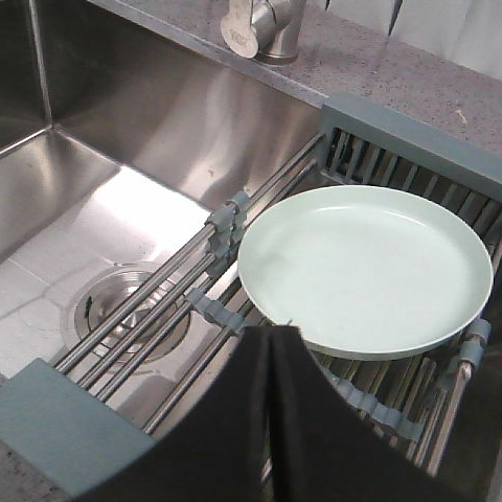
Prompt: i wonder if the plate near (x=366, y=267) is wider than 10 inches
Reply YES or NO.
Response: NO.

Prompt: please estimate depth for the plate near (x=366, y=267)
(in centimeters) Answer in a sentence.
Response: The camera sees the plate near (x=366, y=267) at a depth of 37.7 centimeters.

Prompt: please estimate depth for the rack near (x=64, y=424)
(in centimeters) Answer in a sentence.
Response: The distance between the lens and the rack near (x=64, y=424) is 20.4 centimeters.

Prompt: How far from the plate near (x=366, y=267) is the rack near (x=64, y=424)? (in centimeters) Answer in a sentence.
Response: A straight line from the rack near (x=64, y=424) to the plate near (x=366, y=267) would be 23.3 centimeters long.

